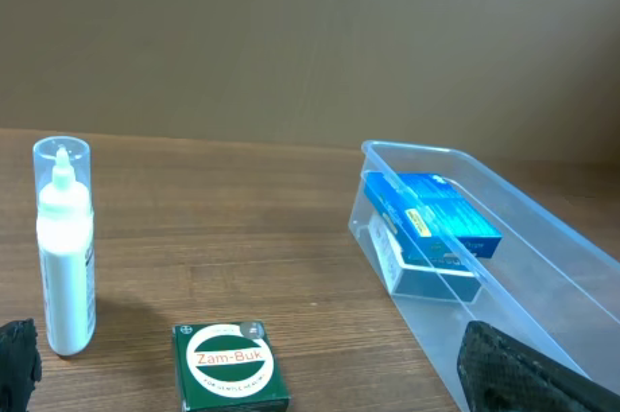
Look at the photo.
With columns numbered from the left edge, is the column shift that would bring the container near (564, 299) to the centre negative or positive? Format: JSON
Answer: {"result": "negative"}
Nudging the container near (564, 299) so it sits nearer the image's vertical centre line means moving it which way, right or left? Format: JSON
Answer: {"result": "left"}
